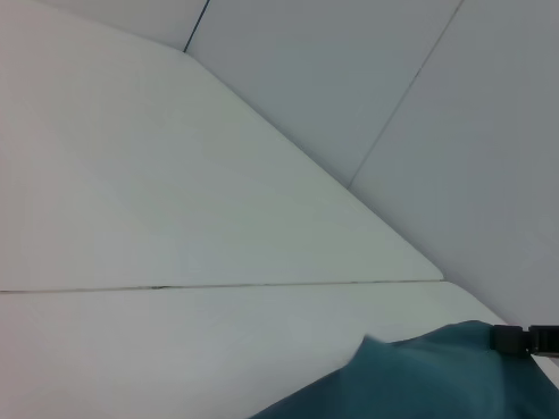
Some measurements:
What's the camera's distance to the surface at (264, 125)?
around 1009 mm
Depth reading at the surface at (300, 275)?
around 609 mm
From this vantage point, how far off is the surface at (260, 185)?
around 766 mm
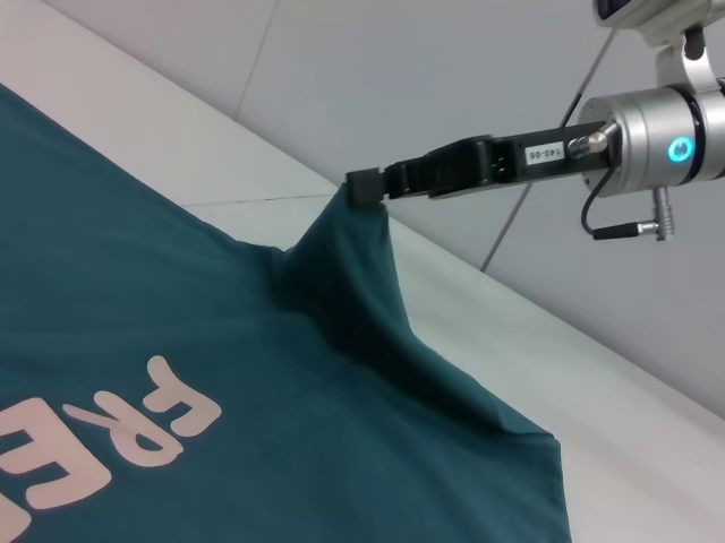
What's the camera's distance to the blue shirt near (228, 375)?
around 375 mm
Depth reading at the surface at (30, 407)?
around 288 mm
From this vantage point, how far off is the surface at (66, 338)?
around 336 mm
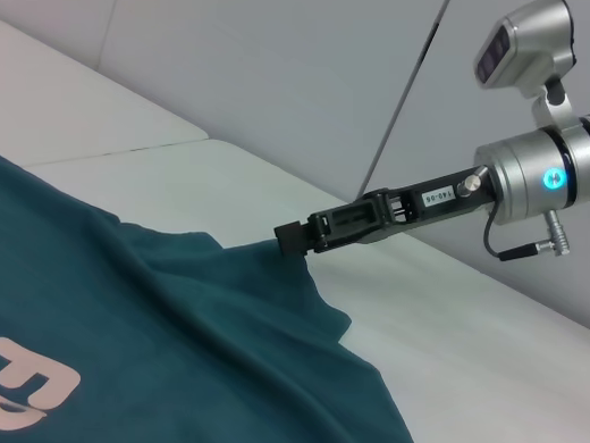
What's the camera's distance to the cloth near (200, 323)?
around 409 mm
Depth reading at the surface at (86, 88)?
around 800 mm
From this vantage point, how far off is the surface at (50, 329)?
around 356 mm
